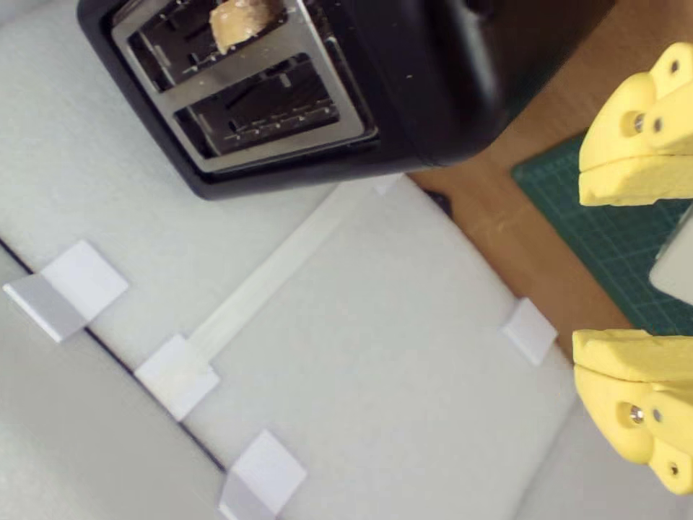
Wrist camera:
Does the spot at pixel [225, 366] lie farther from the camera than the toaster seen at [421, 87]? yes
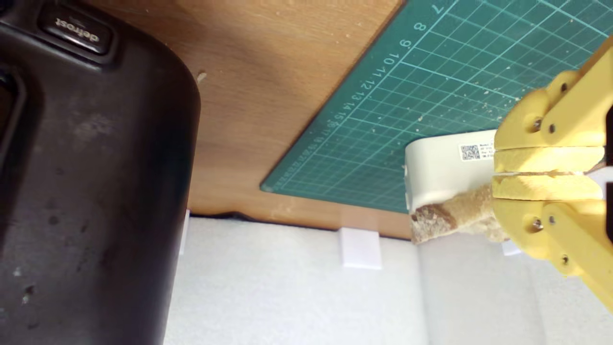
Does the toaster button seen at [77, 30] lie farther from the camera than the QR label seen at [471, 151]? no
